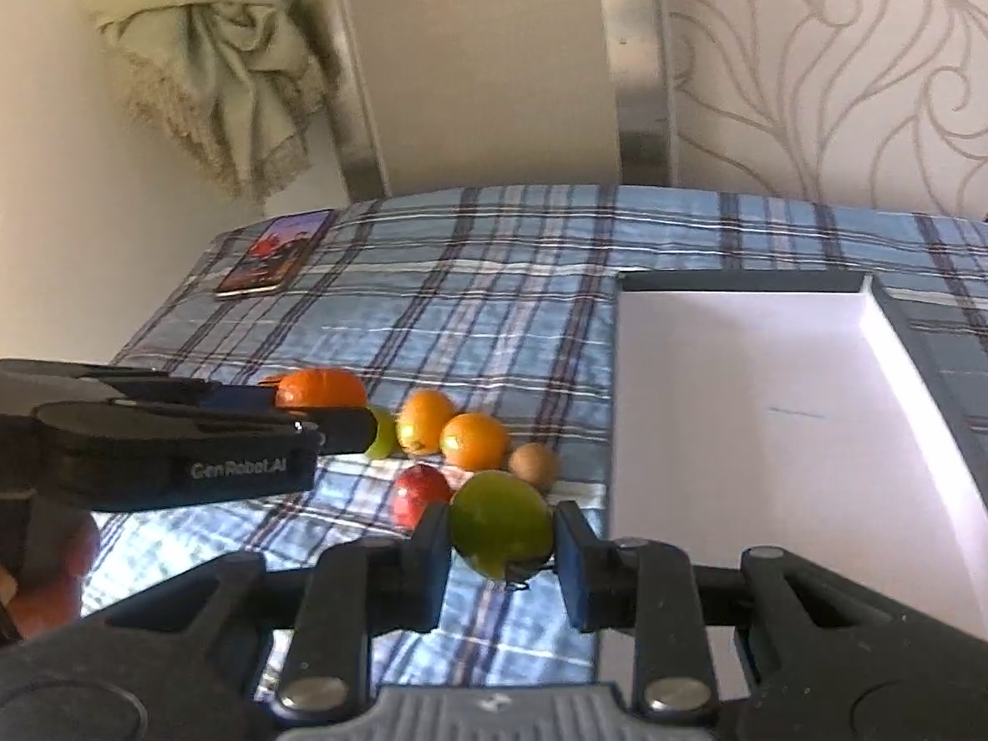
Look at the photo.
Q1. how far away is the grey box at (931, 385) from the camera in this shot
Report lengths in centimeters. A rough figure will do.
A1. approx. 26 cm

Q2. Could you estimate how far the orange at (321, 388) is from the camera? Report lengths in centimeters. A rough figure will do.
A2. approx. 25 cm

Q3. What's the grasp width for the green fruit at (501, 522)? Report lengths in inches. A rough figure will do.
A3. approx. 1 in

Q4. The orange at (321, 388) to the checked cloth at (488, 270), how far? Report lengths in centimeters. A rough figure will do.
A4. approx. 27 cm

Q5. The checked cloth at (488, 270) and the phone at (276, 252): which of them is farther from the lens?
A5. the phone

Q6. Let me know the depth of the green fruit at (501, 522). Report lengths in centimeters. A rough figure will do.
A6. approx. 14 cm

